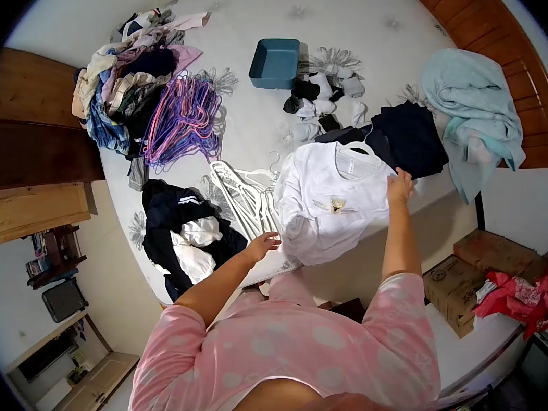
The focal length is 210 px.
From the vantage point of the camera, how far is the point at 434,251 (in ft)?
3.834

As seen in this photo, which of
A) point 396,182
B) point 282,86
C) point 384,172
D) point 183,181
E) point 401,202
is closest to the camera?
point 401,202

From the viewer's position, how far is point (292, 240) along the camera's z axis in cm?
79.7

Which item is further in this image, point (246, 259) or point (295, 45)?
point (295, 45)

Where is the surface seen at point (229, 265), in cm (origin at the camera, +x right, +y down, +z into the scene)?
(-10.5, 14.0, 47.0)

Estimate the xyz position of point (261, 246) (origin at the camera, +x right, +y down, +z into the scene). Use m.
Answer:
(-0.034, 0.110, 0.560)

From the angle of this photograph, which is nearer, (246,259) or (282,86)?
(246,259)

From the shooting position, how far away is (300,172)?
779 mm

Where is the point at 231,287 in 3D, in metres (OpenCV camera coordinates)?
(-0.097, 0.184, 0.444)

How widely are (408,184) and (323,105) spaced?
0.434 meters

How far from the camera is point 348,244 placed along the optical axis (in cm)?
79.4

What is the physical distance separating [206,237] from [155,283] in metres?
0.496

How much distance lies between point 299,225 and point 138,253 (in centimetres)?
85.9

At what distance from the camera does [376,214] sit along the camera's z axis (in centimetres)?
74.2

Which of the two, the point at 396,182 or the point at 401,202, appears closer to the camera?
the point at 401,202

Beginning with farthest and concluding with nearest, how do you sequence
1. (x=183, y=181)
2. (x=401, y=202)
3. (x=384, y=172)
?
(x=183, y=181) > (x=384, y=172) > (x=401, y=202)

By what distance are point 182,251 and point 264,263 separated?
1.098 ft

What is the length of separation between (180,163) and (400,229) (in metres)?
0.858

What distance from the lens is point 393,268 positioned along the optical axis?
14.92 inches

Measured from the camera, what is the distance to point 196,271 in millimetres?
764

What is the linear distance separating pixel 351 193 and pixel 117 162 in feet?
3.672

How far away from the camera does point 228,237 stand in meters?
0.849

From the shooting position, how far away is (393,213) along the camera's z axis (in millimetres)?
496
